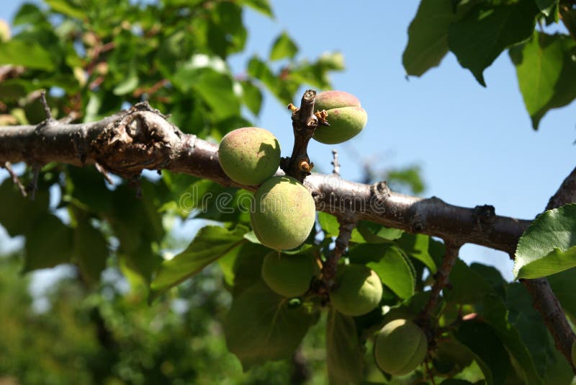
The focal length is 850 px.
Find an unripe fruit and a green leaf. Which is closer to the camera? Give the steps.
Unripe fruit: pixel (282, 213), depth ≈ 39.7 cm
Green leaf: pixel (196, 257), depth ≈ 50.9 cm
Comparison: 39.7 < 50.9
Closer: unripe fruit
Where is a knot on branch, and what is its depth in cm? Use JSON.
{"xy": [137, 142], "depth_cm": 46.8}
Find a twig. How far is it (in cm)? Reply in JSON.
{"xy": [302, 137], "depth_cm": 42.4}
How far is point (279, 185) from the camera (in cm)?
40.4
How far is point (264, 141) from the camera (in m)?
0.411
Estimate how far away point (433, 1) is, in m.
0.529
